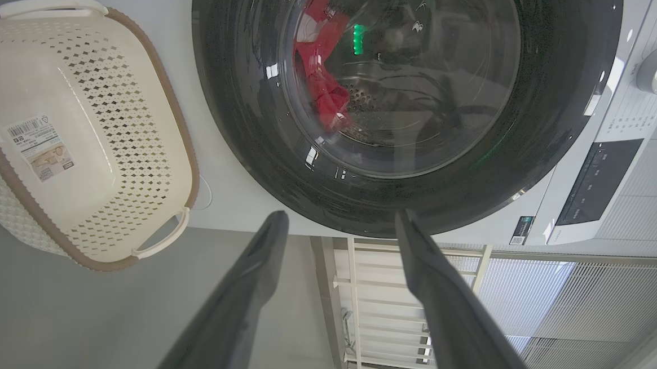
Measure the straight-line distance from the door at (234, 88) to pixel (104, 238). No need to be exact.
approximately 0.30 meters

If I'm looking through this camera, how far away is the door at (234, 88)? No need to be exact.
approximately 0.38 meters

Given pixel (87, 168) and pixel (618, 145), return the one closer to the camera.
pixel (618, 145)

